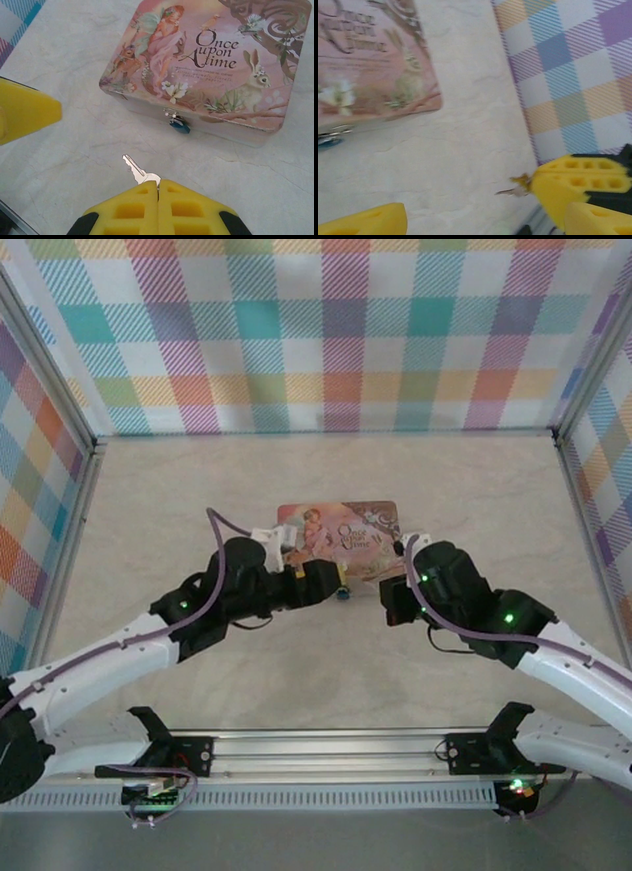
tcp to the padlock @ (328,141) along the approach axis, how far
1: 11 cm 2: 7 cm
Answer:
1
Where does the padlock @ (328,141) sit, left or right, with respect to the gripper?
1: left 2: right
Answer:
1
